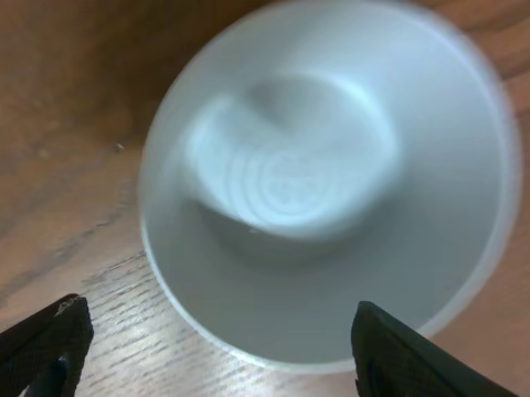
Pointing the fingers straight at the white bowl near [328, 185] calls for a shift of 48 millimetres to the right and 12 millimetres up.
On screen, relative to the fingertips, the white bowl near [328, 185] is higher.
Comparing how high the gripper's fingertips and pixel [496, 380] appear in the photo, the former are higher.
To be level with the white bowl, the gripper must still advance 70 millimetres.
